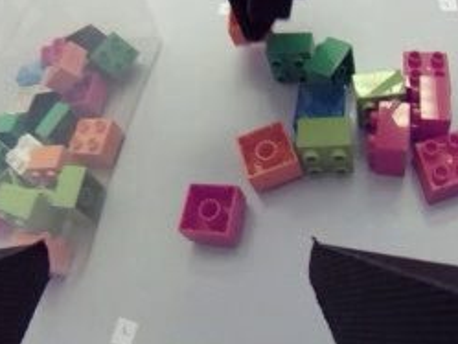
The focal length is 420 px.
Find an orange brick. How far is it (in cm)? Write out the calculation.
Location: (94, 146)
Edge pixels: (88, 164), (104, 119)
Span in pixels = sqrt((104 - 88)^2 + (164 - 119)^2) = 48 px
Physical span ≈ 3.4 cm
Distance = focal length * physical span / span in pixels = 420 * 3.4 / 48 = 29.8 cm
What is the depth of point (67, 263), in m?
0.264
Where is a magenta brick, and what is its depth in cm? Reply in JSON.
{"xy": [446, 168], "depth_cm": 19.2}
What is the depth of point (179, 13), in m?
0.386
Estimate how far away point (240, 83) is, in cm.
31.1
